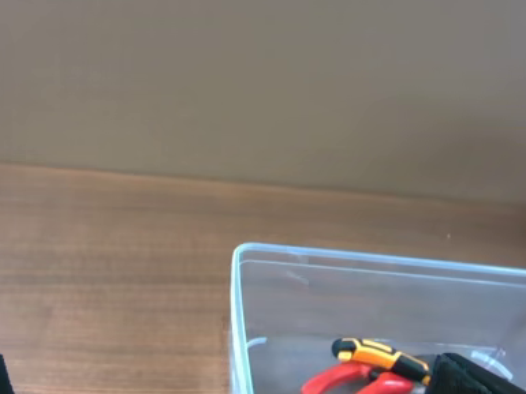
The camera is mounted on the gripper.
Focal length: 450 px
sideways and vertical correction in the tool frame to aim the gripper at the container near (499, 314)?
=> Right 27.0 cm, down 20.2 cm.
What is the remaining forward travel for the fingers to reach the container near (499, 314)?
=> Approx. 27.5 cm.
